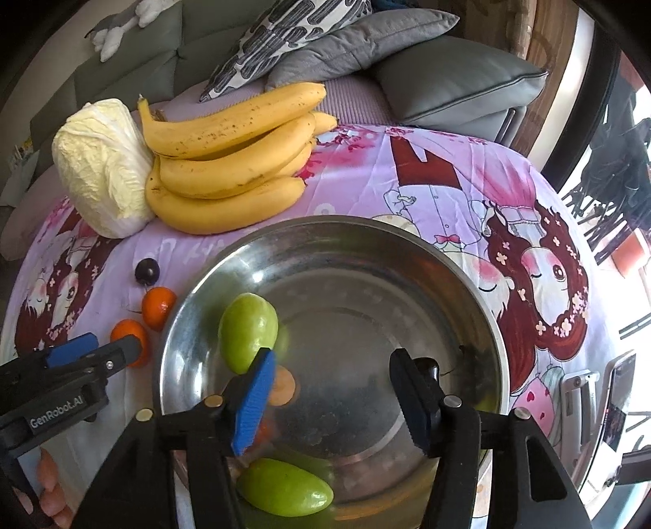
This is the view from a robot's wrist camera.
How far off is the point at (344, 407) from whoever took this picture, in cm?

15.4 centimeters.

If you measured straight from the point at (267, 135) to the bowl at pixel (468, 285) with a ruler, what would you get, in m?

0.213 meters.

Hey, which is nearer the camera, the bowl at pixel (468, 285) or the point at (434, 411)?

The point at (434, 411).

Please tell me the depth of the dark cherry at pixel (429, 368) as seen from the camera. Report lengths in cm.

14.3 centimeters.

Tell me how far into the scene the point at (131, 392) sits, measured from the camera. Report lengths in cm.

15.1 centimeters.

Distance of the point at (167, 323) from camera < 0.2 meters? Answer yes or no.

Yes.

